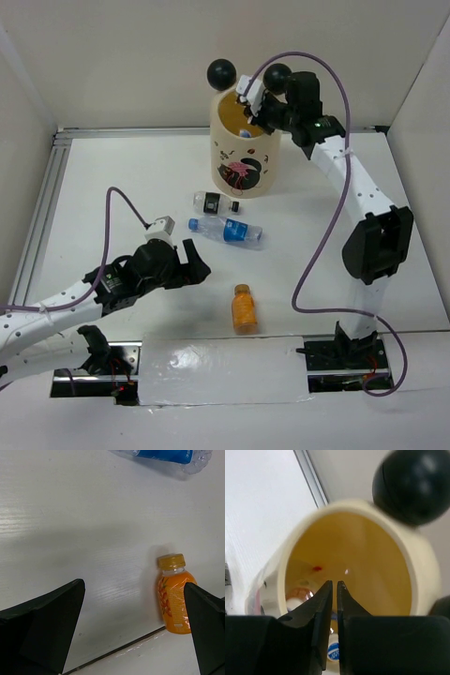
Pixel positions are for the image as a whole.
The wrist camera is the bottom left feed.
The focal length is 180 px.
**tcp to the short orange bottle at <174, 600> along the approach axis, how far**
4.8 centimetres

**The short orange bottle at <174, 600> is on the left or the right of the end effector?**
right

